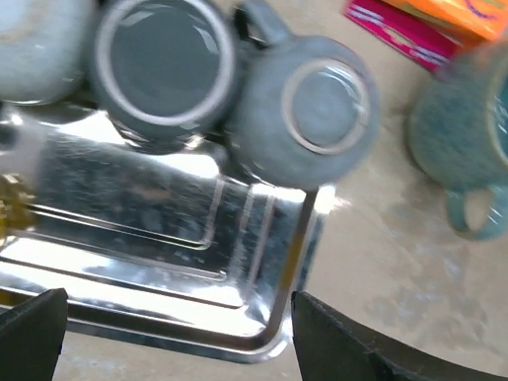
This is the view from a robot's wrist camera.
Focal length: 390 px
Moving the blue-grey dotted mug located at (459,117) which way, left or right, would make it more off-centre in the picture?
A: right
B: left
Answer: A
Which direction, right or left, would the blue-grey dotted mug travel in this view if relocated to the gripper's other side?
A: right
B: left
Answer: B
